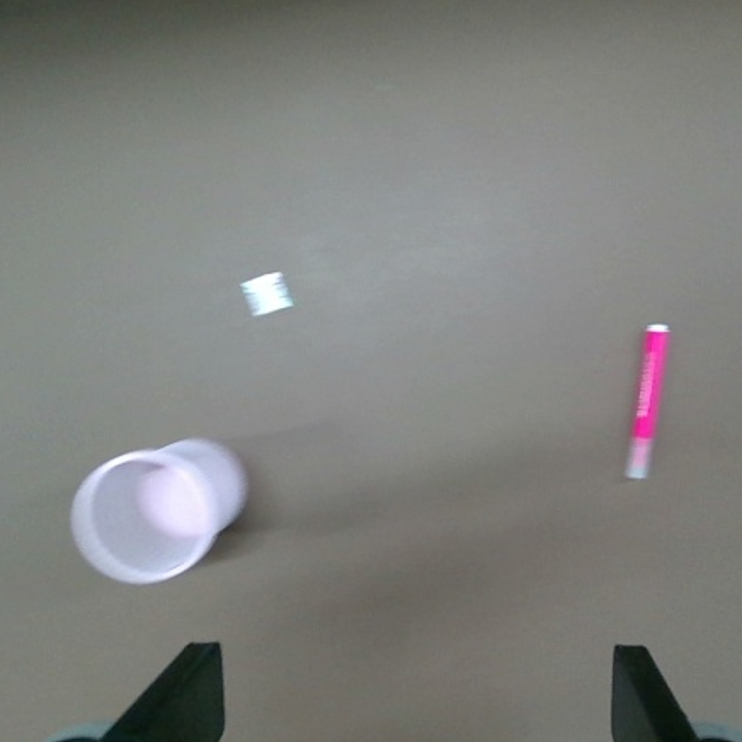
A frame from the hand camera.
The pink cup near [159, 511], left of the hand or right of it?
Left, no doubt.

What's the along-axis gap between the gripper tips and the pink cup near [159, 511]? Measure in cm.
The pink cup near [159, 511] is 35.9 cm ahead.

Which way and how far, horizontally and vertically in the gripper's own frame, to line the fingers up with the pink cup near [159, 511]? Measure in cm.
You'd move 23.3 cm left and 5.0 cm down.

